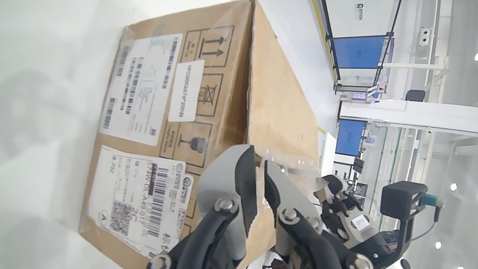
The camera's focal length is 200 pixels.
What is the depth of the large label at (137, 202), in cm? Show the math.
Physical span: about 7.8 cm
Endpoints: (129, 244), (148, 157)
Span in the image = sqrt((148 - 129)^2 + (244 - 157)^2) = 89 px
Distance = focal length * physical span / span in the image = 200 * 7.8 / 89 = 17.5 cm
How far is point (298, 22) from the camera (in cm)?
235.3
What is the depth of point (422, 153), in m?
5.820
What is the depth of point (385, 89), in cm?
535.5
